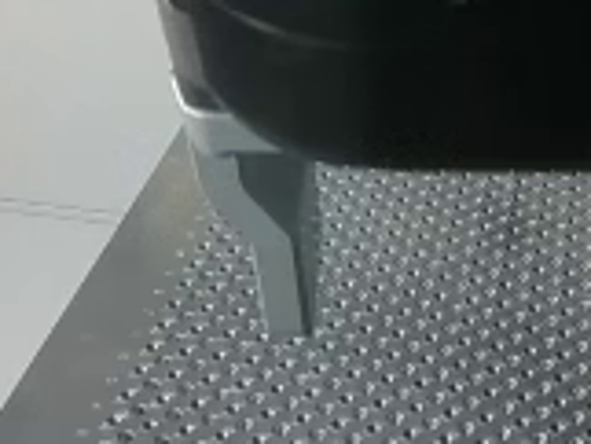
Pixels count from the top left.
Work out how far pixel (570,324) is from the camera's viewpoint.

I'd estimate 2.2 feet.

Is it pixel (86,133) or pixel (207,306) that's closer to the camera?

Pixel (207,306) is nearer.

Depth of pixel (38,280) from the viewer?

It's 6.0 feet away.

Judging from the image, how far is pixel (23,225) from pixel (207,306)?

About 4.3 feet.

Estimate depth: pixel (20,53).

It's about 5.7 feet away.

